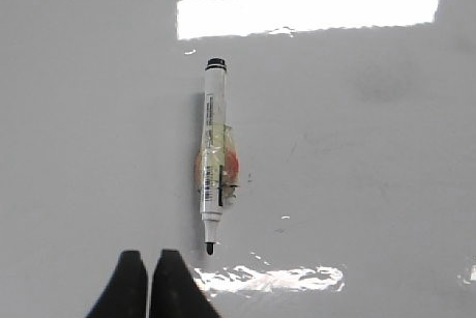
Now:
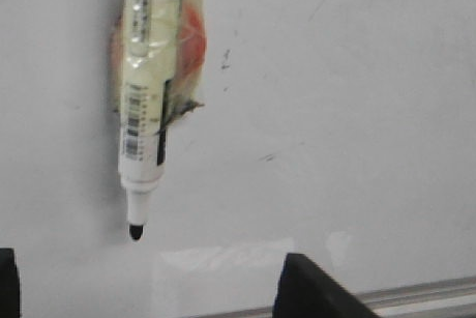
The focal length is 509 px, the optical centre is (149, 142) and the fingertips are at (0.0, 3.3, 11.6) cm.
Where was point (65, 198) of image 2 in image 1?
[172, 238]
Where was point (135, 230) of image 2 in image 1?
[209, 246]
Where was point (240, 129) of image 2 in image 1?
[261, 210]
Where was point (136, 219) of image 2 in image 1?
[209, 239]
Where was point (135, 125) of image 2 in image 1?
[208, 184]
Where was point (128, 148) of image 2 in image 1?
[205, 195]
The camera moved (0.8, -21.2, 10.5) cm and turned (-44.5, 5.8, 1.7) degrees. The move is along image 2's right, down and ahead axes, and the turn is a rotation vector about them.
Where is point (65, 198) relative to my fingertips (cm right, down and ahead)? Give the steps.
Match in image 1: (172, 238)
Lens distortion: small
Corrected for the turn = (172, 238) rotated by (44.5, -5.8, -1.7) degrees = (113, -199)
Parallax in y = -199 − 198 = -397 px
Pixels from centre = -199 − 142 = -341 px
Depth = (focal length × move down − pixels from centre × move ahead) / parallax = (509 × (-21.2) − (-341) × 10.5) / (-397) = (-10790.8 − (-3580.5)) / (-397) = -7210.3 / (-397) = 18.2 cm
Right of the camera = (x − centre x) × depth / focal length = (65 − 149) × 18.2 / 509 = -3.0 cm
Down from the camera = (y − centre y) × depth / focal length = (198 − 142) × 18.2 / 509 = 2.0 cm
From the fingertips = (right, down, depth) − fingertips = (-3.0, 2.0, 18.2) − (0.0, 3.3, 11.6) = (-3.0, -1.3, 6.6) cm
Between the fingers? no
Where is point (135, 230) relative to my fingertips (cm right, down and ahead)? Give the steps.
Match in image 1: (209, 246)
Lens distortion: small
Corrected for the turn = (209, 246) rotated by (44.5, -5.8, -1.7) degrees = (157, -189)
Parallax in y = -189 − 230 = -419 px
Pixels from centre = -189 − 142 = -331 px
Depth = (focal length × move down − pixels from centre × move ahead) / parallax = (509 × (-21.2) − (-331) × 10.5) / (-419) = (-10790.8 − (-3475.5)) / (-419) = -7315.3 / (-419) = 17.5 cm
Right of the camera = (x − centre x) × depth / focal length = (135 − 149) × 17.5 / 509 = -0.5 cm
Down from the camera = (y − centre y) × depth / focal length = (230 − 142) × 17.5 / 509 = 3.0 cm
From the fingertips = (right, down, depth) − fingertips = (-0.5, 3.0, 17.5) − (0.0, 3.3, 11.6) = (-0.5, -0.3, 5.9) cm
Between the fingers? no
